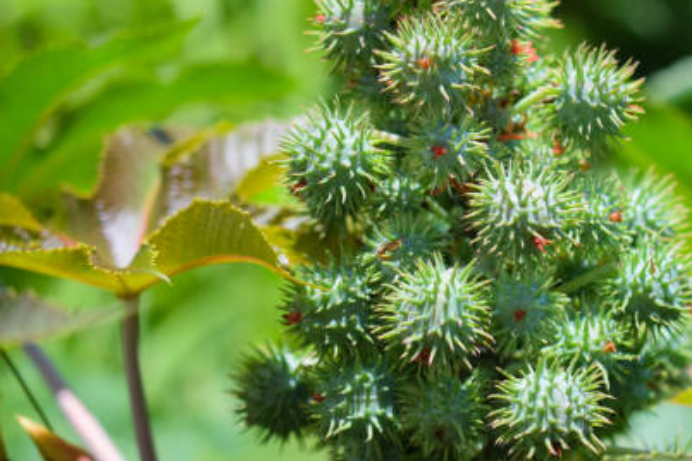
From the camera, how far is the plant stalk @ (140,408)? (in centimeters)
32.4 centimeters
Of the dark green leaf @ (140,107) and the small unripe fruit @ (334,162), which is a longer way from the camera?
the dark green leaf
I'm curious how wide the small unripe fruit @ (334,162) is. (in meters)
0.023 meters
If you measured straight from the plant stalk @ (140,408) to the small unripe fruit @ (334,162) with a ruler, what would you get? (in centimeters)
9.4 centimeters
